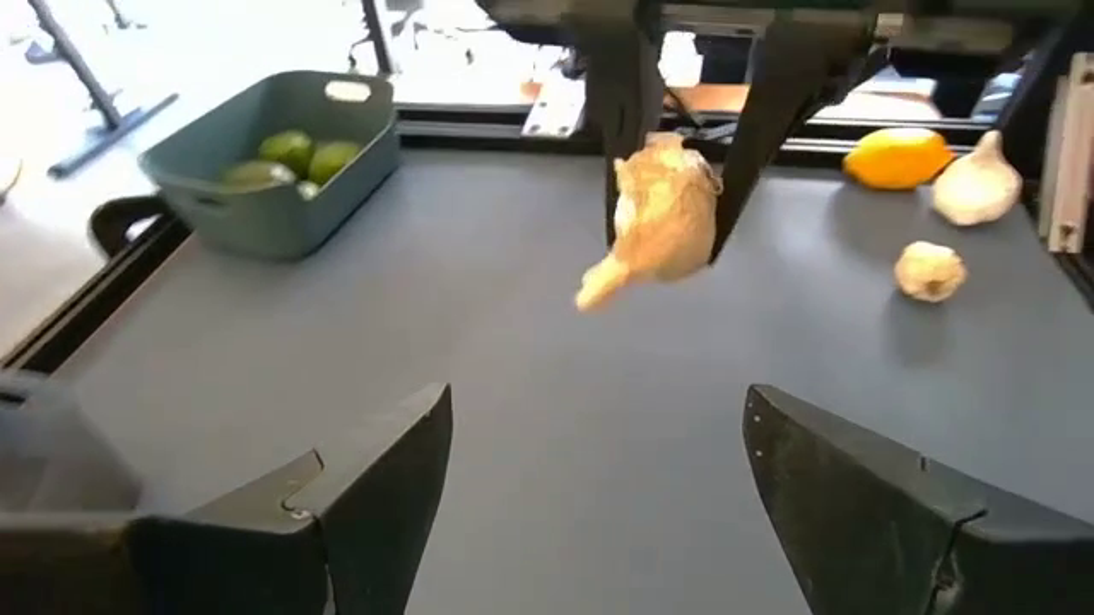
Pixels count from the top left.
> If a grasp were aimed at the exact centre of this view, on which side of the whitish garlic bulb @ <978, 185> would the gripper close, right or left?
left
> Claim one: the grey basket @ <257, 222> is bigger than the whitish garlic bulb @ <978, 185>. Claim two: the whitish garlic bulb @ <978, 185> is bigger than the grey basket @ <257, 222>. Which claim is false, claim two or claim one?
claim two
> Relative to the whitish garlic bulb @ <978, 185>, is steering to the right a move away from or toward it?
toward
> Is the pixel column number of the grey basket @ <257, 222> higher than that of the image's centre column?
no
